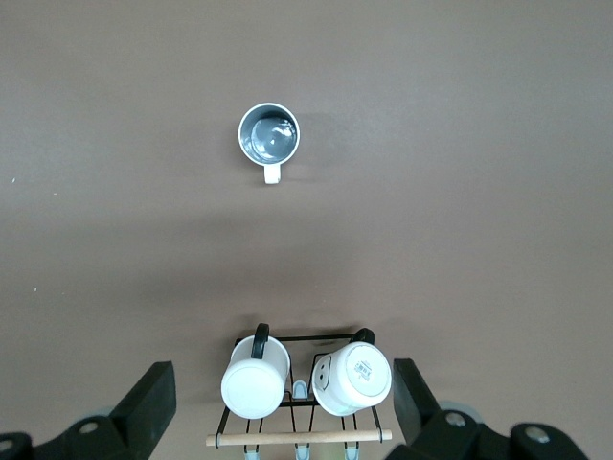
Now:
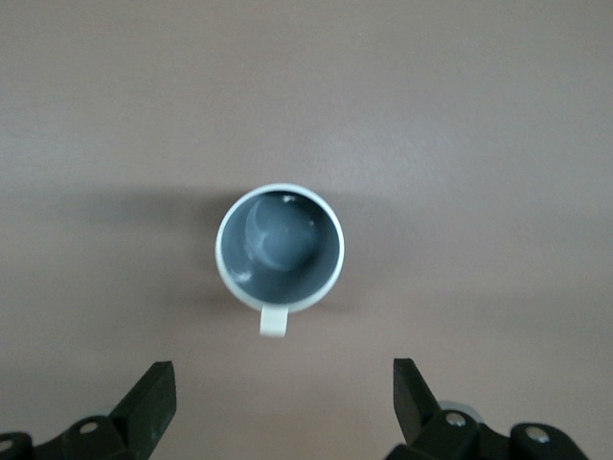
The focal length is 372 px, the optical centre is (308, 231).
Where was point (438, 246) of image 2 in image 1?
[361, 137]
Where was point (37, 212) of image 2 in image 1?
[133, 146]
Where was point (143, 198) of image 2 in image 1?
[191, 130]
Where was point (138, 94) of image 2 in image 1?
[181, 71]
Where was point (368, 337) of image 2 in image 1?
[328, 196]
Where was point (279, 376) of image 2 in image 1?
[280, 225]
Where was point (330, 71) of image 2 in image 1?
[286, 44]
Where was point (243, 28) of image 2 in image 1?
[235, 25]
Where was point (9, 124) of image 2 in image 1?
[113, 97]
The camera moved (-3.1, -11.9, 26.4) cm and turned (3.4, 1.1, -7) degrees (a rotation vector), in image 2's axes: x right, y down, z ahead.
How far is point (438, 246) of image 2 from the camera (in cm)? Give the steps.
Same point in image 1: (361, 137)
Lens distortion: small
With the camera's turn undone = (361, 137) rotated by (-3.4, -1.1, 7) degrees = (363, 167)
Disparity in y = 167 − 246 = -79 px
Pixels from centre = 167 − 231 = -64 px
Depth = (focal length × move down − pixels from centre × move ahead) / disparity = (372 × (-11.9) − (-64) × 26.4) / (-79) = (-4426.8 − (-1689.6)) / (-79) = -2737.2 / (-79) = 34.6 cm
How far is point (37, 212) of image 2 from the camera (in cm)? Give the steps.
Same point in image 1: (133, 146)
Lens distortion: small
With the camera's turn undone = (133, 146) rotated by (-3.4, -1.1, 7) degrees = (137, 147)
Disparity in x = 137 − 37 = 100 px
Pixels from centre = 137 − 308 = -171 px
Depth = (focal length × move right − pixels from centre × move ahead) / disparity = (372 × (-3.1) − (-171) × 26.4) / 100 = (-1153.2 − (-4514.4)) / 100 = 3361.2 / 100 = 33.6 cm
